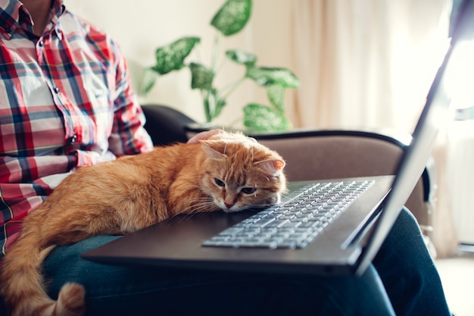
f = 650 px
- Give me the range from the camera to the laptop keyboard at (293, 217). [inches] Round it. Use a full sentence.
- The laptop keyboard at (293, 217) has a depth from the camera of 39 inches.
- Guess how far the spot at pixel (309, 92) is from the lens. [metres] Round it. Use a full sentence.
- Seen from the camera, the spot at pixel (309, 92) lies at a depth of 2.04 metres.
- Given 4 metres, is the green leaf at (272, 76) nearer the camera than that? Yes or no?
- yes
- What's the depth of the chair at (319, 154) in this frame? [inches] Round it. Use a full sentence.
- The chair at (319, 154) sits 56 inches from the camera.
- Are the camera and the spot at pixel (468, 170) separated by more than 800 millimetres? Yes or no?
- yes
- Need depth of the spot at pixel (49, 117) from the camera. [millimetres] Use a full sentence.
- The range from the camera to the spot at pixel (49, 117) is 1165 millimetres.
